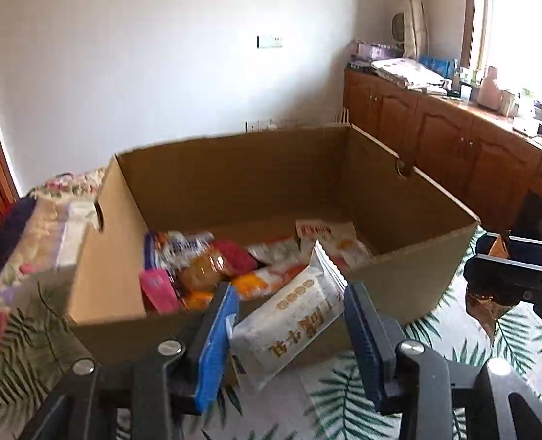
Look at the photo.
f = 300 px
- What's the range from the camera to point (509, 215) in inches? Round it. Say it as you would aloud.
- Forty inches.
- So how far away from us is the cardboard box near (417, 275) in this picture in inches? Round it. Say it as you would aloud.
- Eight inches.
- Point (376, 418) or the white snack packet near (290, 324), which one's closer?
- The white snack packet near (290, 324).
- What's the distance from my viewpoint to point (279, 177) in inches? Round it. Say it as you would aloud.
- Fifteen inches.
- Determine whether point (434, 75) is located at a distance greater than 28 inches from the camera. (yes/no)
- Yes.
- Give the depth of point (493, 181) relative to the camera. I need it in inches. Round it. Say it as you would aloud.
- Forty-two inches.
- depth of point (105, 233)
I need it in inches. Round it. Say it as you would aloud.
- Nine inches.
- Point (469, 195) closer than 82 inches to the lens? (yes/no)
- Yes.
